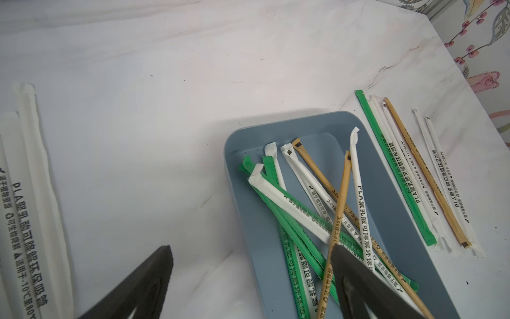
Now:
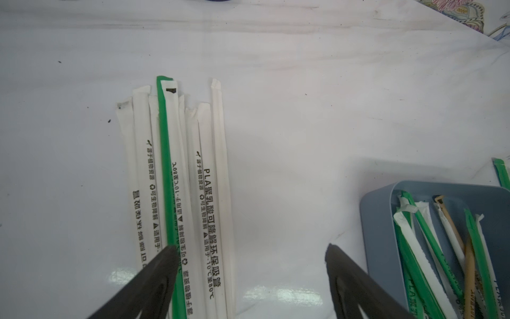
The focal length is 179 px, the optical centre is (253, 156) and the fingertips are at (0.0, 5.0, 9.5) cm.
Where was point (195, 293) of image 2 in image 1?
out of view
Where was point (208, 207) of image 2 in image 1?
[22, 223]
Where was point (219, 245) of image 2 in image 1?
[42, 260]
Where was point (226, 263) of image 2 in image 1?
[54, 276]
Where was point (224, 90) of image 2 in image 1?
[40, 92]
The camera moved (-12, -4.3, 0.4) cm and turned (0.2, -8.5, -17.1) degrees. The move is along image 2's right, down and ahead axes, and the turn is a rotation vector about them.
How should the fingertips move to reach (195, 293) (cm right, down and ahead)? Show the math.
In image 1: out of view, so can't triangulate
Depth ≈ 13.9 cm
Right of the camera ≈ -4.5 cm
Down from the camera ≈ 10.0 cm
From the fingertips = (right, down, depth) - fingertips = (-4.5, 10.0, 13.9) - (0.0, 5.0, 9.5) = (-4.5, 5.0, 4.4) cm
Between the fingers? no
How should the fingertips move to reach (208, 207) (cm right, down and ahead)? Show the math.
In image 1: (22, 223)
Lens distortion: small
Without the rotation = (22, 223) rotated by (-0.2, 8.5, 17.1) degrees = (74, 157)
Disparity in x = 74 - 208 = -134 px
Pixels from centre = 74 - 253 = -179 px
Depth = (focal length × move right - pixels from centre × move ahead) / disparity = (179 × (-12) - (-179) × 0.4) / (-134) = (-2148 - (-71.6)) / (-134) = -2076.4 / (-134) = 15.5 cm
Right of the camera ≈ -3.8 cm
Down from the camera ≈ 4.1 cm
From the fingertips = (right, down, depth) - fingertips = (-3.8, 4.1, 15.5) - (0.0, 5.0, 9.5) = (-3.8, -0.9, 6.0) cm
Between the fingers? no
